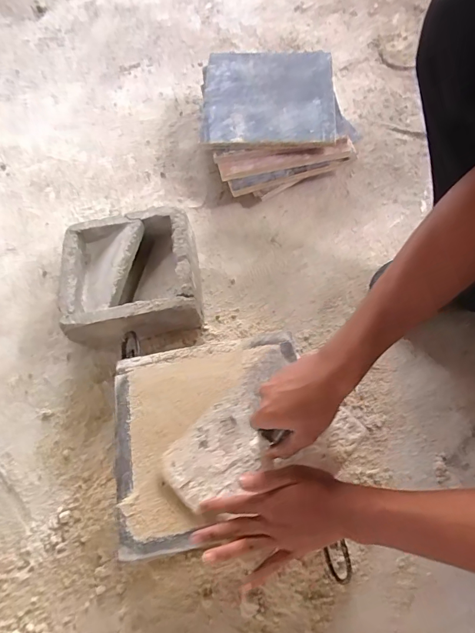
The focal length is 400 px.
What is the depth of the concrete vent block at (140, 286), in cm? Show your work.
Opposite edges: (59, 277), (201, 278)
Real size ≈ 23.5 cm
Size in pixels = √((201 − 59)² + (278 − 277)²) = 142 px
Depth = focal length × real size ÷ size in pixels = 400 × 23.5 ÷ 142 = 66.2 cm
